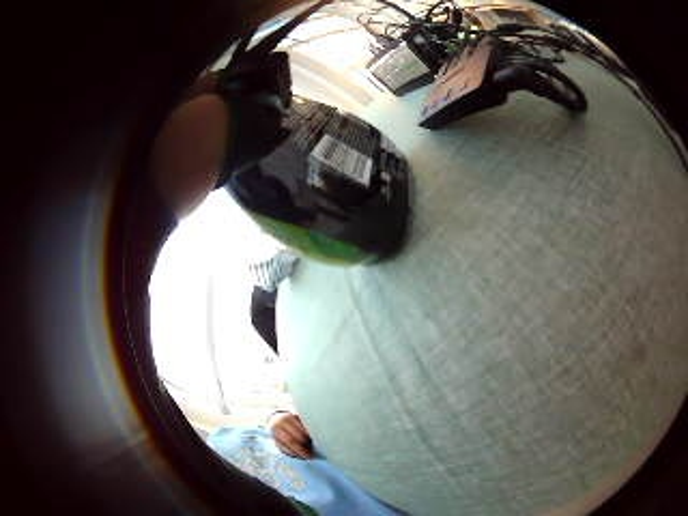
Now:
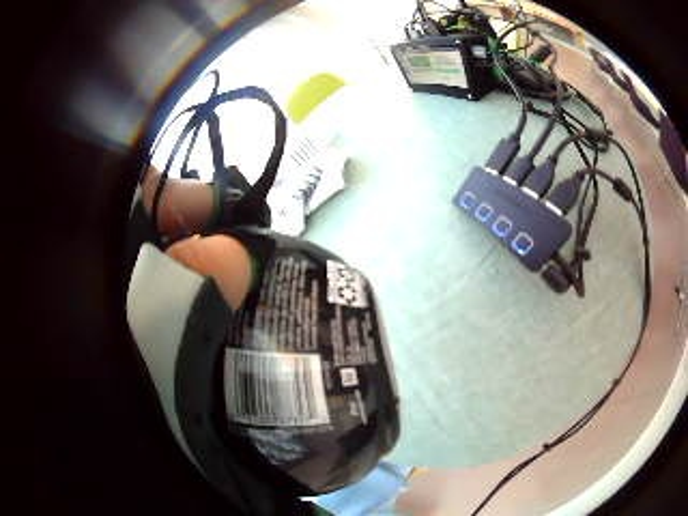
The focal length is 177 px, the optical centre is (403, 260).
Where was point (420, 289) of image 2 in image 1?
hidden
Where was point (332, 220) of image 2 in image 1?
hidden
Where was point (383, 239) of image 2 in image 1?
hidden
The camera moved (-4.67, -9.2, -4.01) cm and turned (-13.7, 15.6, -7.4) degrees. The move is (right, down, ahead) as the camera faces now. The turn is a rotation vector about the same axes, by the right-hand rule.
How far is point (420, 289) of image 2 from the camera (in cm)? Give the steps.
Match in image 1: hidden, so can't triangulate
Depth by eye ≈ 15.5 cm
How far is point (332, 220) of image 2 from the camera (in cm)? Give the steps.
Match in image 1: hidden, so can't triangulate
Depth by eye ≈ 21.8 cm
